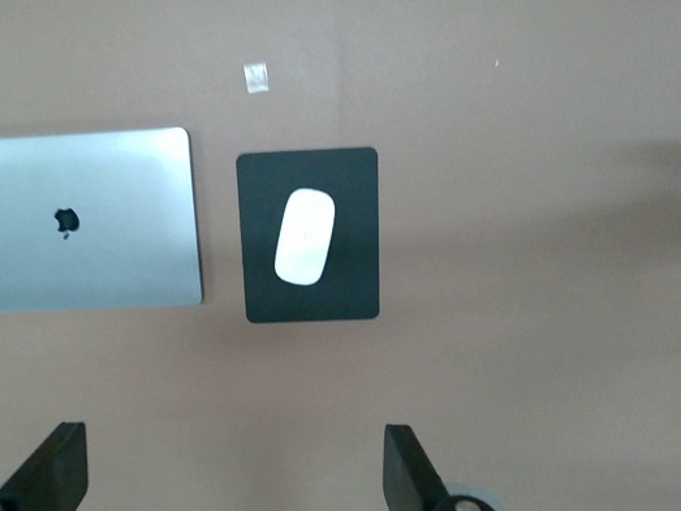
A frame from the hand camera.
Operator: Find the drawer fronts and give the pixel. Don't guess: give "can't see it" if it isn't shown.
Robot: can't see it
